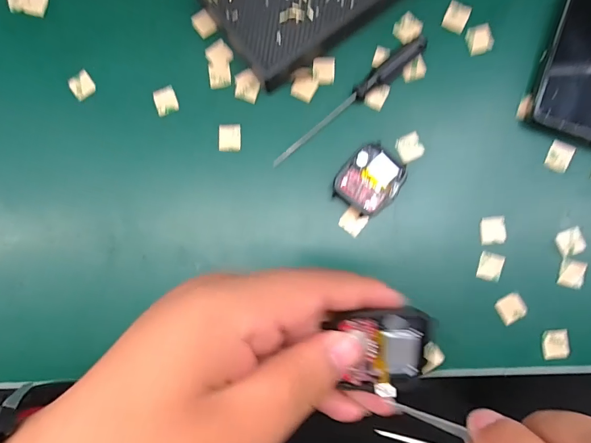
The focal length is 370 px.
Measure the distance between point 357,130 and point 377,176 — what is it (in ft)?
0.12

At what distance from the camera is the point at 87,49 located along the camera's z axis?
274 mm

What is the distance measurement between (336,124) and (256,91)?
0.06 m

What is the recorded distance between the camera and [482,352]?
24.8cm

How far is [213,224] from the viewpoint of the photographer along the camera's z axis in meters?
0.26

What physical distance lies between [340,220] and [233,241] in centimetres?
7.6

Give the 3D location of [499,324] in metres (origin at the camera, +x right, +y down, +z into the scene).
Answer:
(0.137, 0.069, 0.248)

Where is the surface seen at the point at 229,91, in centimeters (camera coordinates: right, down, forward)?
(-4.8, -9.5, 26.9)

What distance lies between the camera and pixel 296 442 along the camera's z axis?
0.24m

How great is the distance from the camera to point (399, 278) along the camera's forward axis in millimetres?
252

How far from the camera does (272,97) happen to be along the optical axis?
0.27 metres

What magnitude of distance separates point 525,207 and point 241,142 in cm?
20.0

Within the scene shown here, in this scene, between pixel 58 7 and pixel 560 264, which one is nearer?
pixel 560 264

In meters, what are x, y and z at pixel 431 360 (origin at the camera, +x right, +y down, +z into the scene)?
(0.090, 0.092, 0.244)

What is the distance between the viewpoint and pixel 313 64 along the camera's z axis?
0.27 m

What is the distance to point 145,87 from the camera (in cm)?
26.9

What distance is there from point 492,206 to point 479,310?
71 mm

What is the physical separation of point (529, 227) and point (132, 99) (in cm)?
29.1

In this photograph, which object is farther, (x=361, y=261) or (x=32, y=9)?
(x=32, y=9)

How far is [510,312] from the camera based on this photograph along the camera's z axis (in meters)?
0.25
